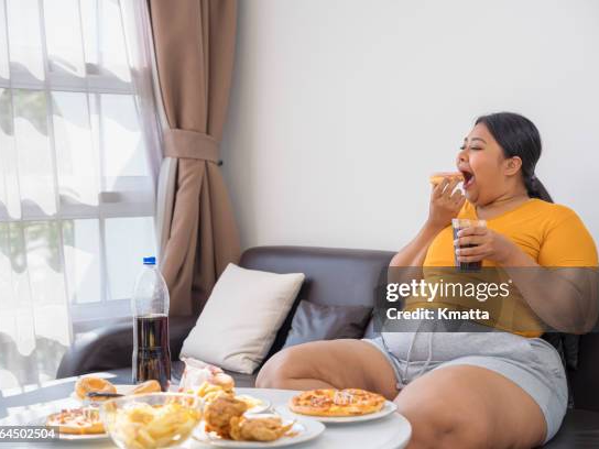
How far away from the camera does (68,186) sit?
11.1 feet

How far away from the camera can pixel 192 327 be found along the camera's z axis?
321 centimetres

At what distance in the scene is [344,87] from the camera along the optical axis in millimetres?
3245

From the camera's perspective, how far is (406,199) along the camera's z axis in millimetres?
2972

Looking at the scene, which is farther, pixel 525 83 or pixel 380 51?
pixel 380 51

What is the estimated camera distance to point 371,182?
3.12m

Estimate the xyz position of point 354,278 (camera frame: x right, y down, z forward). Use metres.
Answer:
(0.20, 0.20, 2.84)

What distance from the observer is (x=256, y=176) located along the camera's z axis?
374 cm

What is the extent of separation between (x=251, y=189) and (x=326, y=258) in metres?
0.88

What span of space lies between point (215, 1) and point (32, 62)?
2.98 feet

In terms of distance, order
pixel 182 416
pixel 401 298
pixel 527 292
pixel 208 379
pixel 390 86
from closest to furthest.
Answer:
pixel 182 416 → pixel 208 379 → pixel 527 292 → pixel 401 298 → pixel 390 86

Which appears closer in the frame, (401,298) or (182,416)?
(182,416)

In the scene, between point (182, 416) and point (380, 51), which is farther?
point (380, 51)

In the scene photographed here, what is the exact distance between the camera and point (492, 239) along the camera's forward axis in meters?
1.99

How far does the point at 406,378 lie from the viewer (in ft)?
6.96

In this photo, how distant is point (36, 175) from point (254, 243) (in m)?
1.05

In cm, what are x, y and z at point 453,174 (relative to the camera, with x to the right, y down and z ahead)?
(45, -15, 227)

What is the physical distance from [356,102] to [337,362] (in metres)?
1.40

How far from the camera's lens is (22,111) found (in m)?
3.22

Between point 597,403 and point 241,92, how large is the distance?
90.5 inches

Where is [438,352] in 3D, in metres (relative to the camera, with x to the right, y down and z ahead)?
(0.37, 0.34, 2.09)

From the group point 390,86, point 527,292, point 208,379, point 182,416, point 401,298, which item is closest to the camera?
point 182,416

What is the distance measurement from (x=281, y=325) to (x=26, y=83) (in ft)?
4.74
